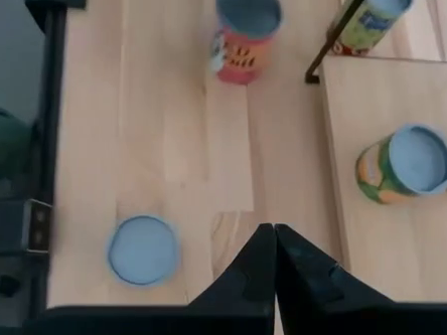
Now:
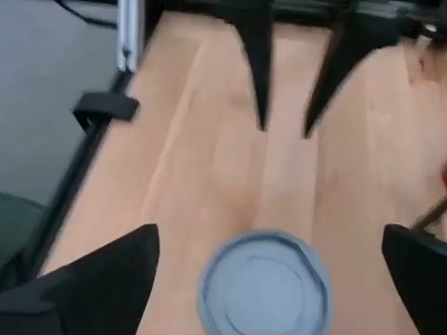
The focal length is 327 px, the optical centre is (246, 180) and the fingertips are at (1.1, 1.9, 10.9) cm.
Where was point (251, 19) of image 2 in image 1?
out of view
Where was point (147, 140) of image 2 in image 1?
[106, 24]
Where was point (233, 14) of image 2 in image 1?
out of view
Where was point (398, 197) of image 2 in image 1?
[297, 53]
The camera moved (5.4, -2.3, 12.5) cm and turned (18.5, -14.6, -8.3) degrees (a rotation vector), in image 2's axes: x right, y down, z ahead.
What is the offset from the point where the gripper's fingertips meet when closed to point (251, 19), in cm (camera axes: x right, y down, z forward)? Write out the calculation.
Same point in image 1: out of view, so can't triangulate
Estimated depth ≈ 17.3 cm
Right of the camera = (x − centre x) × depth / focal length = (251 − 246) × 17.3 / 327 = 0.3 cm
Down from the camera = (y − centre y) × depth / focal length = (19 − 180) × 17.3 / 327 = -8.5 cm
Offset = (right, down, depth) − fingertips = (0.3, -8.5, 17.3) − (1.1, 1.9, 10.9) = (-0.8, -10.4, 6.4) cm
If I closed now, would that point be between the fingertips? no
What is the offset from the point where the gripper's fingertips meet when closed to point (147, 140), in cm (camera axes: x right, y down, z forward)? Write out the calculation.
Same point in image 1: (106, 24)
Lens distortion: small
With the camera's turn undone = (106, 24) rotated by (-18.5, 14.6, 8.3) degrees = (218, 136)
Shift in x = 218 − 147 = 71 px
Pixels from centre = 218 − 246 = -28 px
Depth = (focal length × move right − pixels from centre × move ahead) / shift = (327 × 5.4 − (-28) × 12.5) / 71 = (1765.8 − (-350)) / 71 = 2115.8 / 71 = 29.8 cm
Right of the camera = (x − centre x) × depth / focal length = (147 − 246) × 29.8 / 327 = -9.0 cm
Down from the camera = (y − centre y) × depth / focal length = (140 − 180) × 29.8 / 327 = -3.6 cm
Offset = (right, down, depth) − fingertips = (-9.0, -3.6, 29.8) − (1.1, 1.9, 10.9) = (-10.1, -5.5, 18.9) cm
If I closed now, would that point be between the fingertips? no
